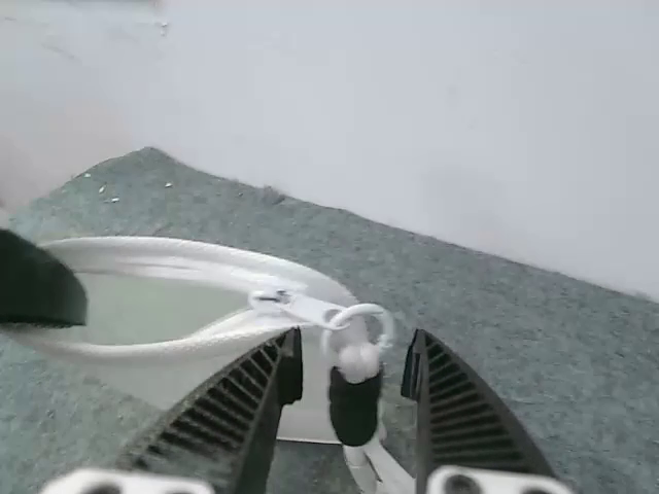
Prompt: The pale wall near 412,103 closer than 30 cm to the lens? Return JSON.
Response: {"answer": false}

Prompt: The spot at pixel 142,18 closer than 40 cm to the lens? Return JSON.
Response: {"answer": false}

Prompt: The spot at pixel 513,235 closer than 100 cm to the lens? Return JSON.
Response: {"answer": true}

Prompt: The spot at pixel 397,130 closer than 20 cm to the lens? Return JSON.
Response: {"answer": false}

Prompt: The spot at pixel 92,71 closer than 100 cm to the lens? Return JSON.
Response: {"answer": true}

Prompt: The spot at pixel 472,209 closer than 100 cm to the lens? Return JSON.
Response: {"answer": true}

